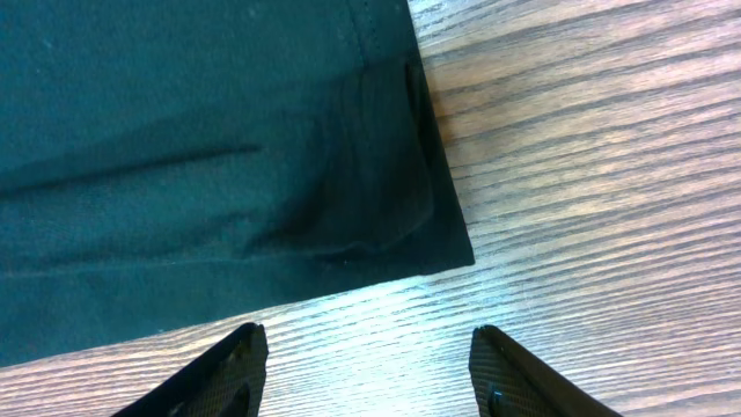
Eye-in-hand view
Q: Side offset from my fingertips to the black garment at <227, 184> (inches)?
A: 2.1 inches left
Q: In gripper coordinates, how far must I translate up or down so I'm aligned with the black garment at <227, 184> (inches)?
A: 0.8 inches up
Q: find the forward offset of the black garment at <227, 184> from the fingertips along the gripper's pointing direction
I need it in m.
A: approx. 0.059 metres
